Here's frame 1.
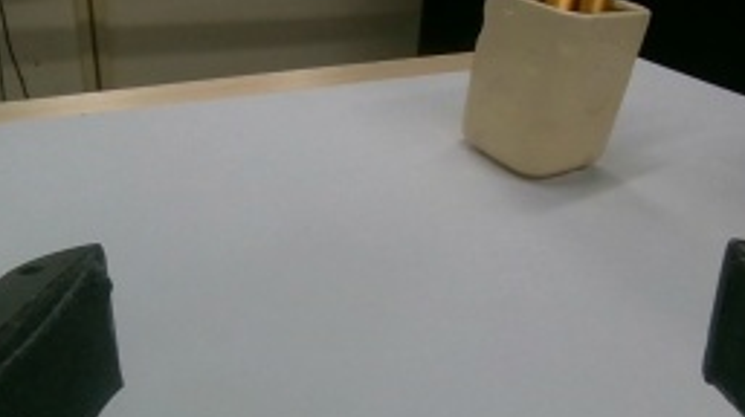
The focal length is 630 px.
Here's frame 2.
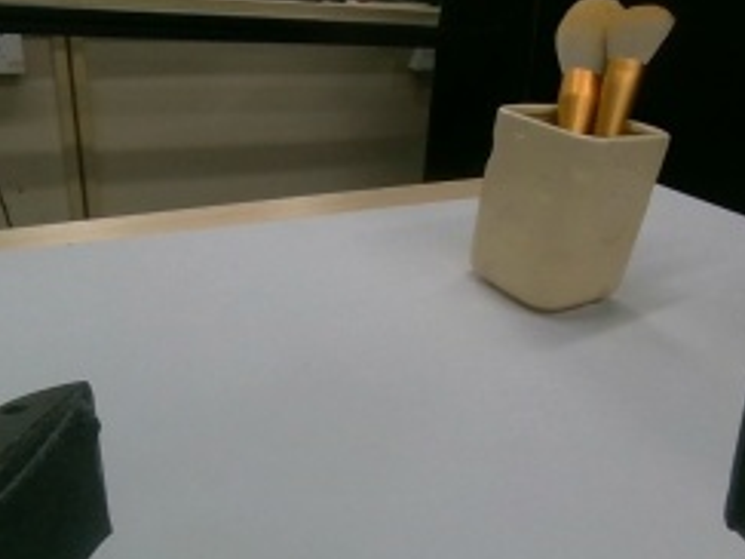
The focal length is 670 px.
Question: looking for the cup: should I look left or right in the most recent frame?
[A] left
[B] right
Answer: [B] right

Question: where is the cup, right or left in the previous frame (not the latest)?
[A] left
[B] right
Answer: [B] right

